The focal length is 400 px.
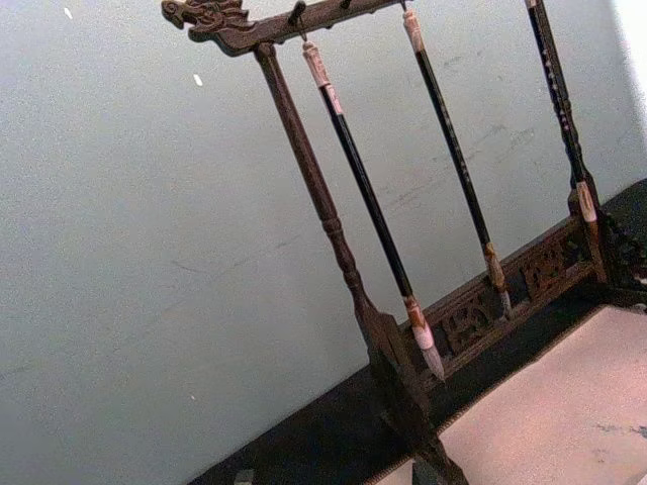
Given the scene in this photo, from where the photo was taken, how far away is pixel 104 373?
0.38 metres

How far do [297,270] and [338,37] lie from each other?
0.24m

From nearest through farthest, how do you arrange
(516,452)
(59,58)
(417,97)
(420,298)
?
(516,452), (59,58), (417,97), (420,298)

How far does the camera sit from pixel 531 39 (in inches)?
18.50

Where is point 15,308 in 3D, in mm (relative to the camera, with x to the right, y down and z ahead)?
(-268, 63, 341)

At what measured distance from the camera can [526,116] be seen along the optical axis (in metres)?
0.49

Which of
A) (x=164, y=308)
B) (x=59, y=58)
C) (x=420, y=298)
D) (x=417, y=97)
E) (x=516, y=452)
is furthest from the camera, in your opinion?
(x=420, y=298)

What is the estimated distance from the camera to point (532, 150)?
1.635ft

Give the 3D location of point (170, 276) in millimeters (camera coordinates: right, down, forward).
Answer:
(-148, 38, 380)

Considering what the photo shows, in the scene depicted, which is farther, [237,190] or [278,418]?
[278,418]

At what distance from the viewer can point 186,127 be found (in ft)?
1.19

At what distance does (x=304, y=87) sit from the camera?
39.2 cm

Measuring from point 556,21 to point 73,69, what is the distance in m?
0.53

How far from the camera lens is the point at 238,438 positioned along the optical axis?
0.43m

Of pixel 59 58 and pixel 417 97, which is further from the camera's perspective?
pixel 417 97

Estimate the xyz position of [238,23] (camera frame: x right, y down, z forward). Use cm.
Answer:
(-4.9, -12.0, 22.3)

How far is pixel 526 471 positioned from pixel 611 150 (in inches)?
18.38

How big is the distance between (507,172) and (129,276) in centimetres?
44.2

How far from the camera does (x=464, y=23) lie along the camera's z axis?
438 millimetres

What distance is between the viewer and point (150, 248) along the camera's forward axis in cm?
36.9

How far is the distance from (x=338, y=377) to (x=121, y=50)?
39.1 cm

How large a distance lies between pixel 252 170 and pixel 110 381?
244 millimetres

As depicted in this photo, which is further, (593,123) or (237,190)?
(593,123)
